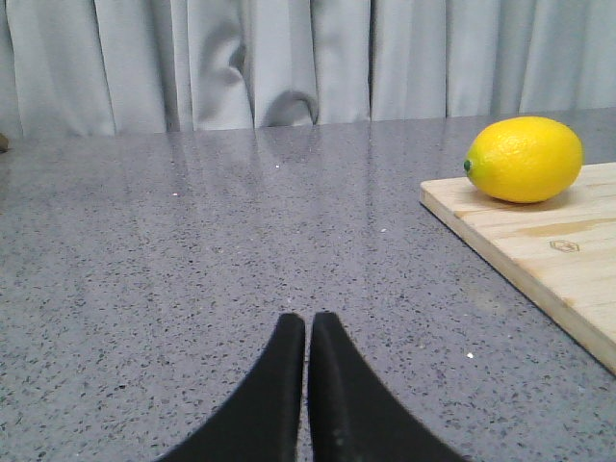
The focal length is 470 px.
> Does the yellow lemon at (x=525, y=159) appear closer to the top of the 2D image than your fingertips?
Yes.
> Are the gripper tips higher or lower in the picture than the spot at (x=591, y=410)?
Higher.
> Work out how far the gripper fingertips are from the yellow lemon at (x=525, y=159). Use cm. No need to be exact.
26 cm.
